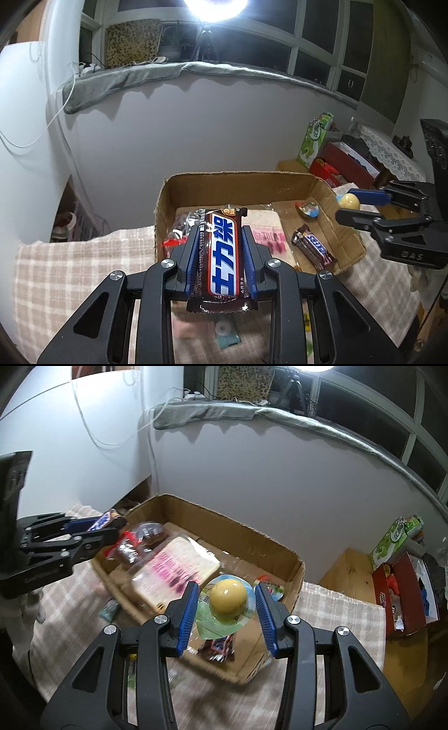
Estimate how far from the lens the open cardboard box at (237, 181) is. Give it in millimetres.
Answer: 254 millimetres
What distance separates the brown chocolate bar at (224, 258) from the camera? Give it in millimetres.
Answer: 96 millimetres
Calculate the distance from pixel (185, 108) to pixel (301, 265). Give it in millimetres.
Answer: 539 millimetres
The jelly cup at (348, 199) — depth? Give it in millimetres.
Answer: 149 millimetres
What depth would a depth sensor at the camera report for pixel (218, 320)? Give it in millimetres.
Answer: 150 millimetres
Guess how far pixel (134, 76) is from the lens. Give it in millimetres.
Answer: 384 millimetres
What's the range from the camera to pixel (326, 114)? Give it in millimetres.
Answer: 724 millimetres
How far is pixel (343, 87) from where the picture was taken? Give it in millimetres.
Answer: 1448 millimetres
